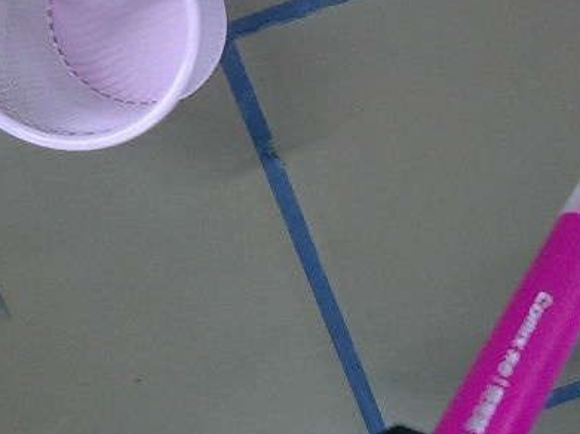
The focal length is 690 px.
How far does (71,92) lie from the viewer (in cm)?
31.3

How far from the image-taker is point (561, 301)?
0.482 ft

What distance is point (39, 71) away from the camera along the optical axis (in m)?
0.30

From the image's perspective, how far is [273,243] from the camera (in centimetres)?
35.9

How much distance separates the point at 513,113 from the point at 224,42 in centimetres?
14.7

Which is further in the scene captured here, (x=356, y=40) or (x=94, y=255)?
(x=94, y=255)

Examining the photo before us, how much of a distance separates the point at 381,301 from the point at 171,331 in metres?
0.11

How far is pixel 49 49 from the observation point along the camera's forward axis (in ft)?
1.05

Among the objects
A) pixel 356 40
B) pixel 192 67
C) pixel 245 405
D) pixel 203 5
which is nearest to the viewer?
pixel 192 67

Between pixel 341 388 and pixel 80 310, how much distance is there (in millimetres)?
144

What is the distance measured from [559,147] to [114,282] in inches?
9.40

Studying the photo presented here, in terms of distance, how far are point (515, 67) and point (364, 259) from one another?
12.4 cm

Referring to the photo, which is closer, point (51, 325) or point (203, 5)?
point (203, 5)

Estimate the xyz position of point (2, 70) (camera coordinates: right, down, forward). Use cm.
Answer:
(-10.7, -5.5, 26.5)

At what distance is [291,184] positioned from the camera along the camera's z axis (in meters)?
0.35

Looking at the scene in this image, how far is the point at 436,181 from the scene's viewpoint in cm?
34.7

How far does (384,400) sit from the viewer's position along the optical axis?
0.38m

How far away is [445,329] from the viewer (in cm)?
37.0

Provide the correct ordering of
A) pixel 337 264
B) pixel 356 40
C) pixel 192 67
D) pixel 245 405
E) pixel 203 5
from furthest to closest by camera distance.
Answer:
pixel 245 405
pixel 337 264
pixel 356 40
pixel 203 5
pixel 192 67

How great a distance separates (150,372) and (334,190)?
5.50 inches

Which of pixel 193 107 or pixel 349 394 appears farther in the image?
pixel 349 394

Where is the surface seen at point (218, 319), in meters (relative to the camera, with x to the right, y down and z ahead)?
(-0.037, 0.054, 0.372)

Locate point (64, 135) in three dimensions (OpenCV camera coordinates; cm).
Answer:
(-7.9, -2.9, 25.1)
